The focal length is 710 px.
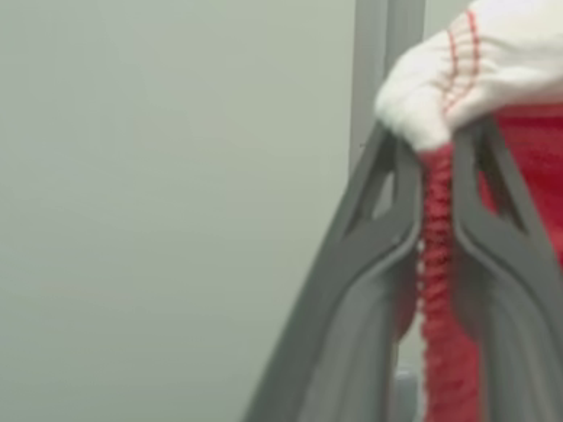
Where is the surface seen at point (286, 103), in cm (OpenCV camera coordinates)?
(0.5, -9.5, 63.4)

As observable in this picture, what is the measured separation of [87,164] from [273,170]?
155 mm

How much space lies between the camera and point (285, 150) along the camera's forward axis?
65.4cm

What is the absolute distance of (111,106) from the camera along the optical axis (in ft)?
2.00

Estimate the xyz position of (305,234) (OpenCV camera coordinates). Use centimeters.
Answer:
(2.5, 2.1, 69.1)

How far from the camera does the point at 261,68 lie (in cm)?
61.7

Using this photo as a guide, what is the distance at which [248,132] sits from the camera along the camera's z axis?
25.20 inches

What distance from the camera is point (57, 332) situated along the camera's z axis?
68.6cm

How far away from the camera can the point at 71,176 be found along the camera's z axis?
2.059ft

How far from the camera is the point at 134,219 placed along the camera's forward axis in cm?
65.4

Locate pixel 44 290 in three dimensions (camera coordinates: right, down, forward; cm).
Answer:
(-19.7, 6.4, 66.7)

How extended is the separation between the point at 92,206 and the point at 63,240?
0.04m

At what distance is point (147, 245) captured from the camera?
66.7cm

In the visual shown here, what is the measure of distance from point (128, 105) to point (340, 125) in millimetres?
183

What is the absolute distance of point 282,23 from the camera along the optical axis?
604 millimetres

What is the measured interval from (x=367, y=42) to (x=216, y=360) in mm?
336
